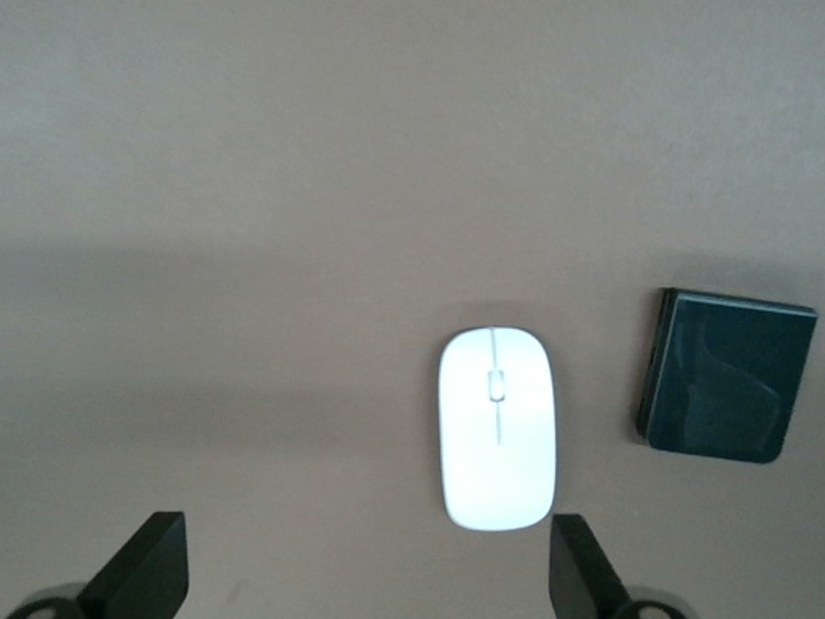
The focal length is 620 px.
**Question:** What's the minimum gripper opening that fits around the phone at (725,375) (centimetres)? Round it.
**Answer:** Maybe 8cm.

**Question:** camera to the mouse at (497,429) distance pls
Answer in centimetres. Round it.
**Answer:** The mouse at (497,429) sits about 31cm away.

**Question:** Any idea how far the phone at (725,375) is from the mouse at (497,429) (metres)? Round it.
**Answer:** Looks like 0.12m.

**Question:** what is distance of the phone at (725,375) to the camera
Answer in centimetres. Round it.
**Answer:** The phone at (725,375) sits about 32cm away.

